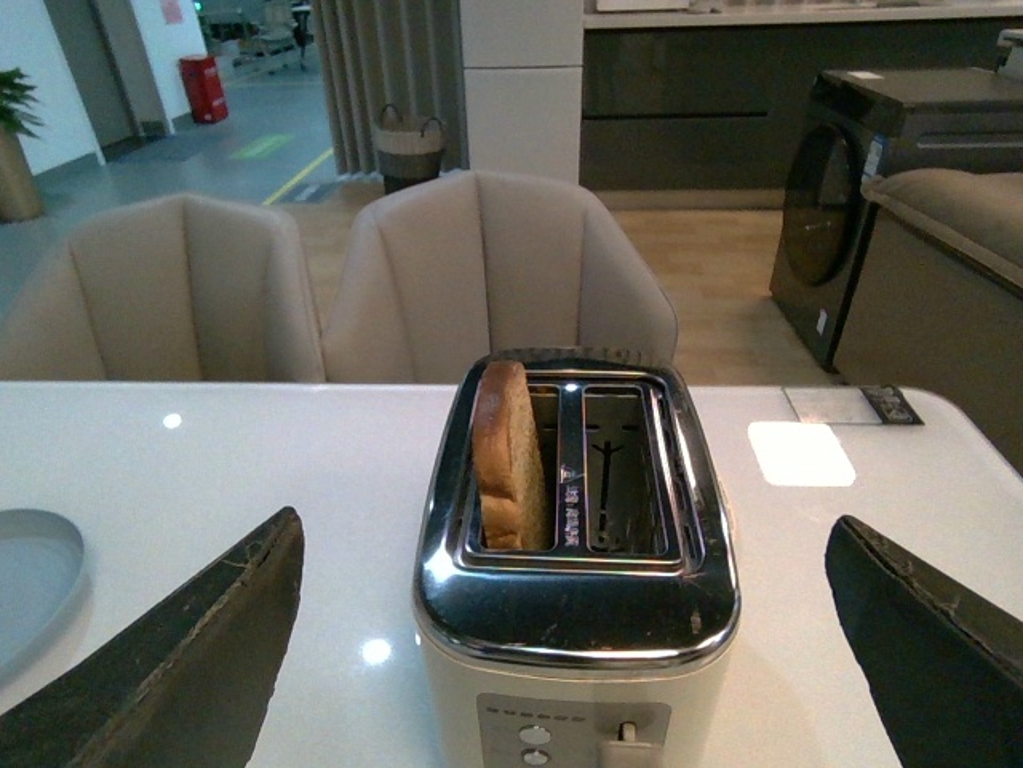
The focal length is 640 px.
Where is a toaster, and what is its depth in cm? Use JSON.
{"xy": [573, 655], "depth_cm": 25.6}
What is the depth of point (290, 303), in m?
0.82
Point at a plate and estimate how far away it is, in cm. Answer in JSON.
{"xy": [40, 543], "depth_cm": 55.6}
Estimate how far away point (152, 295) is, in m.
0.90
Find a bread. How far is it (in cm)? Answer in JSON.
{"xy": [505, 447], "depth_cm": 31.3}
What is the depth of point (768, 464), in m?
0.64
